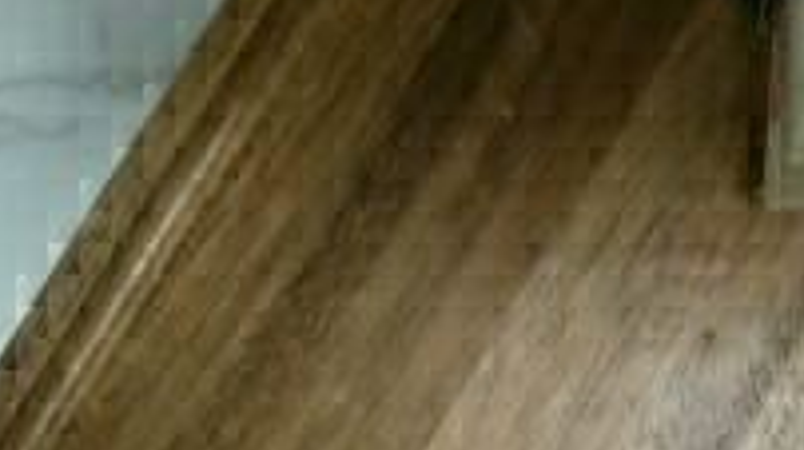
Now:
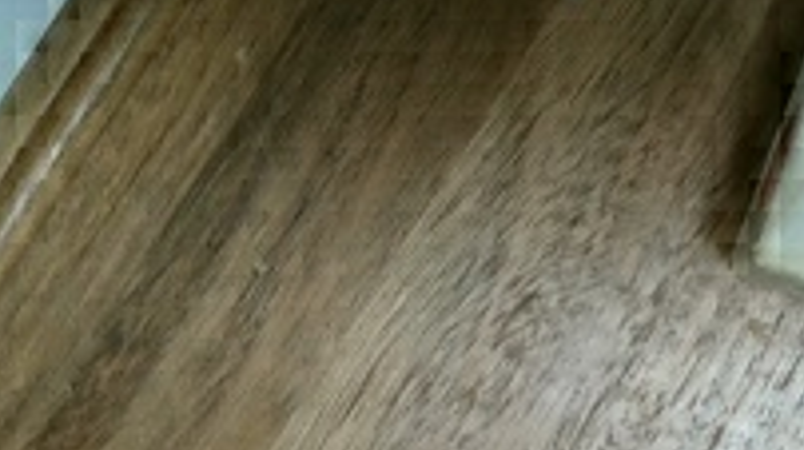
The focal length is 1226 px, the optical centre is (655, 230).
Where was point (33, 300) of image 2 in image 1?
[287, 147]
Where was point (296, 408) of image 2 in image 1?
[546, 253]
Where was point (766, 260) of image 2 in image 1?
moved
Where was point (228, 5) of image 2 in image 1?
out of view
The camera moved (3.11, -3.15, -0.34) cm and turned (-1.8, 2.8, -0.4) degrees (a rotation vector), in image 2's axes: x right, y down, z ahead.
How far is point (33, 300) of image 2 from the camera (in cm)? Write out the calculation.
Match in image 1: (287, 147)
Lens distortion: small
Corrected for the turn = (287, 147) rotated by (1.8, -2.8, 0.4) degrees = (220, 104)
Parallax in y = 104 - 300 = -196 px
Pixels from centre = 104 - 230 = -126 px
Depth = (focal length * move down - pixels from centre * move ahead) / parallax = (1226 * (-3.15) - (-126) * (-0.34)) / (-196) = (-3861.9 - 42.84) / (-196) = -3904.74 / (-196) = 19.9 cm
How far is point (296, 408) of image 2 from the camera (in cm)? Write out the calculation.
Match in image 1: (546, 253)
Lens distortion: small
Corrected for the turn = (546, 253) rotated by (1.8, -2.8, 0.4) degrees = (485, 214)
Parallax in y = 214 - 408 = -194 px
Pixels from centre = 214 - 230 = -16 px
Depth = (focal length * move down - pixels from centre * move ahead) / parallax = (1226 * (-3.15) - (-16) * (-0.34)) / (-194) = (-3861.9 - 5.44) / (-194) = -3867.34 / (-194) = 19.9 cm
